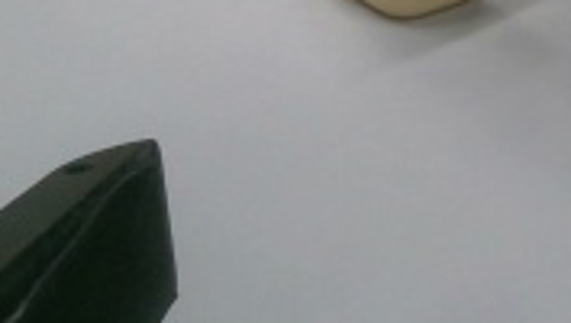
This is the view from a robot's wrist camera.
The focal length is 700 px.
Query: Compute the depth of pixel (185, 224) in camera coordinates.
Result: 26.1 cm.
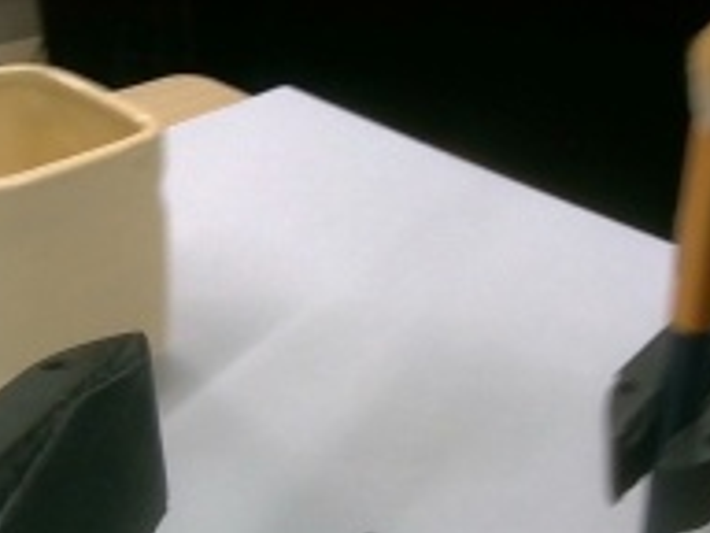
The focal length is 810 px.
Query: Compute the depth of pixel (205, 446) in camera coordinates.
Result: 32.5 cm.
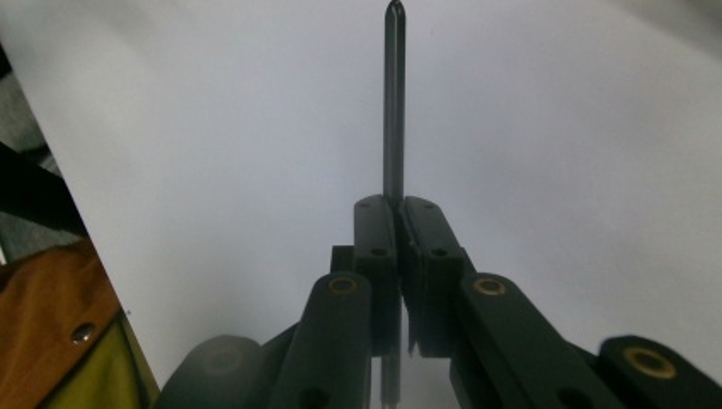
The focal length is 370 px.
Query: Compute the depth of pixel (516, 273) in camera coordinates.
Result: 15.7 cm.
